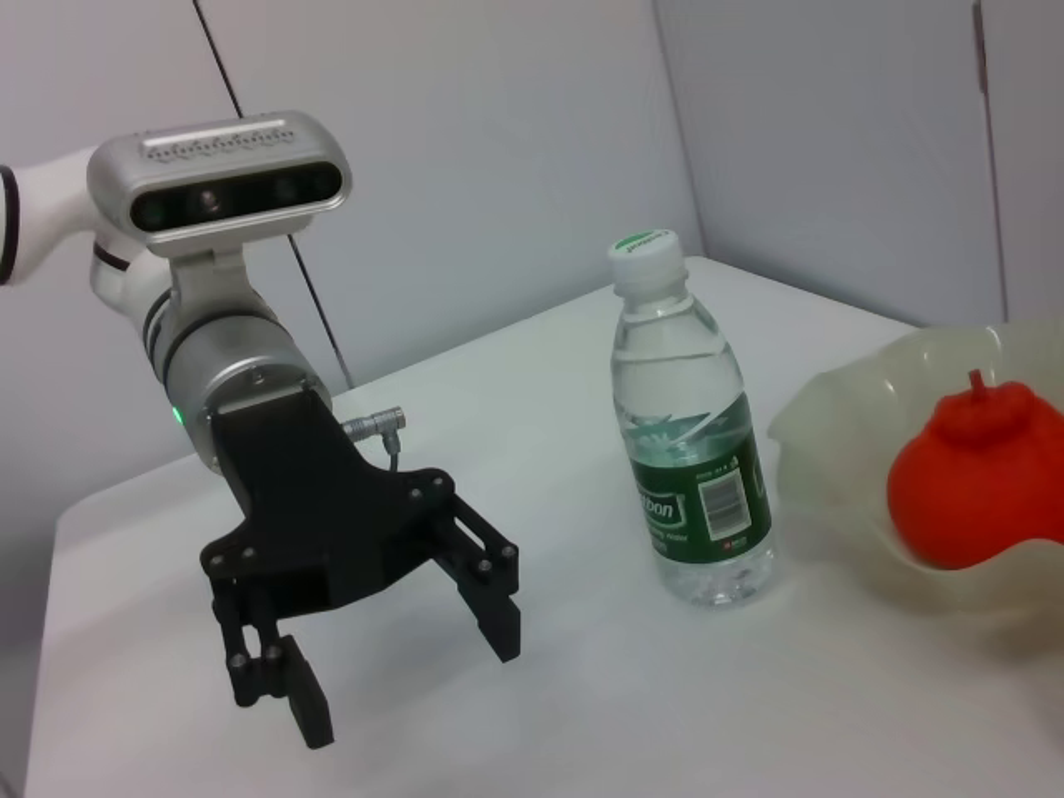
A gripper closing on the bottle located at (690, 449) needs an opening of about 0.06 m.
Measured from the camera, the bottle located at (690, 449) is 0.45 m away.
